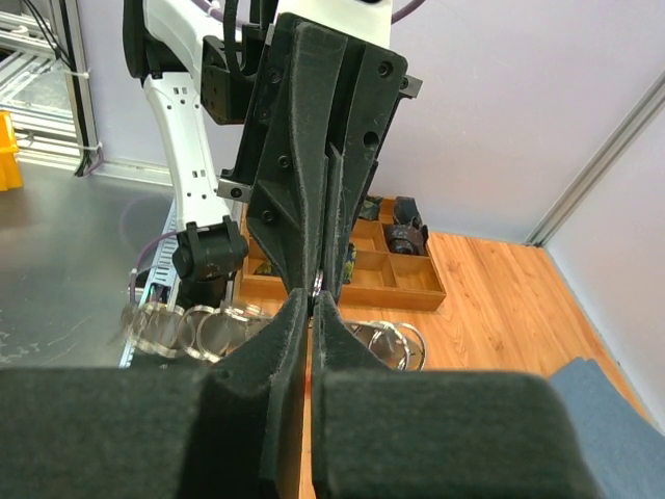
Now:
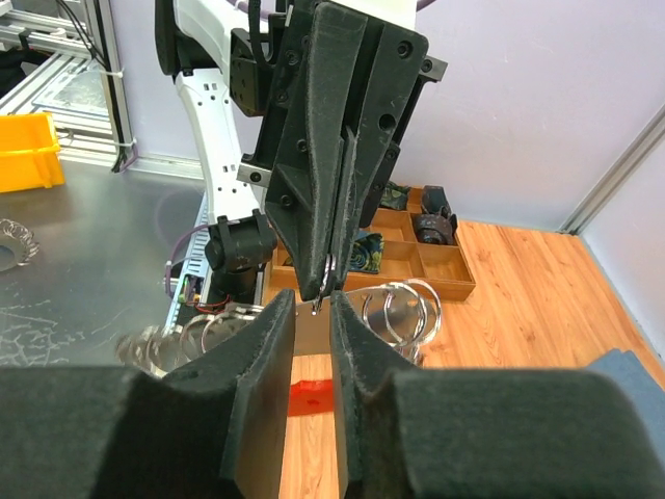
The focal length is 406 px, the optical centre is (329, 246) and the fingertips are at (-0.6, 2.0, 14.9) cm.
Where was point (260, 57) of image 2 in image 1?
[234, 67]
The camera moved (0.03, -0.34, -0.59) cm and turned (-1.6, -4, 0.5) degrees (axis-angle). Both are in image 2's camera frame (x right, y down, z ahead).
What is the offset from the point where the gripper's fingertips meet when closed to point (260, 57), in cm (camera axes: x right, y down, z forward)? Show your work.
Same point in image 1: (234, 67)
Lens distortion: small
Without the rotation = (234, 67) rotated by (1.6, 4, -0.5) degrees = (261, 57)
Shift in x = 261 - 260 = 1 px, too small to triangulate
Depth ~ 28.7 cm
Right of the camera = (x - centre x) * depth / focal length = (260 - 329) * 28.7 / 406 = -4.9 cm
Down from the camera = (y - centre y) * depth / focal length = (57 - 246) * 28.7 / 406 = -13.4 cm
Offset = (right, down, depth) - fingertips = (-4.9, -13.4, 28.7) - (-0.6, 2.0, 14.9) = (-4.3, -15.4, 13.8) cm
Between the fingers? no
